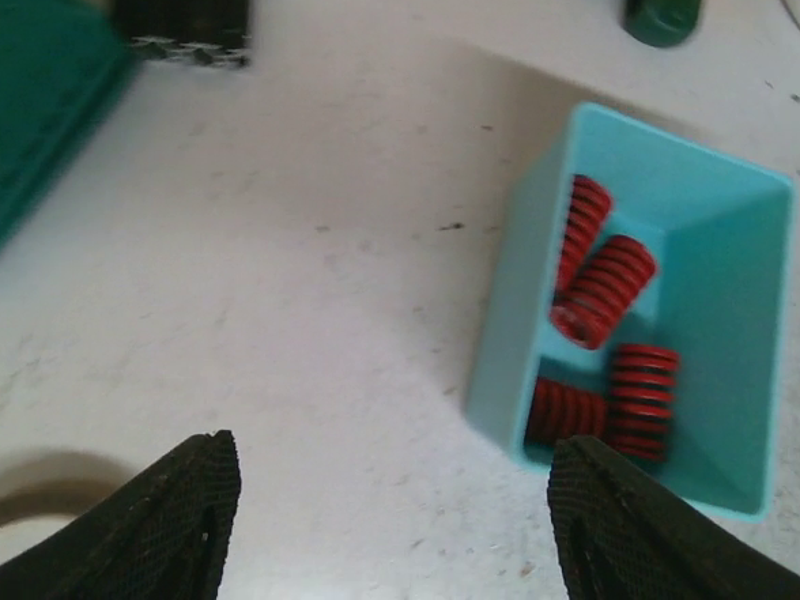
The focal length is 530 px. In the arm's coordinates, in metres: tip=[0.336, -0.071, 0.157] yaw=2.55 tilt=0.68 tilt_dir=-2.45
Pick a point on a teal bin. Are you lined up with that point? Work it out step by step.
Teal bin: at (712, 215)
Where the gripper would land if lowered vertically: (328, 419)
Gap right in the image ≈ 0.182 m
Gap up in the image ≈ 0.096 m
Image right, in the arm's axes = (cos(yaw), sin(yaw)) = (cos(2.55), sin(2.55)) = (-0.830, 0.558)
Image up, in the arm's axes = (-sin(yaw), cos(yaw)) = (-0.558, -0.830)
Move = gap right * image right + gap up * image up = 0.182 * (-0.830, 0.558) + 0.096 * (-0.558, -0.830) = (-0.205, 0.022) m
Goal = tip + move = (0.336, -0.071) + (-0.205, 0.022) = (0.131, -0.049) m
Distance to move = sqrt((-0.205)^2 + 0.022^2) = 0.206 m
Lined up (within 0.02 m)? 0.206 >= 0.02, so no
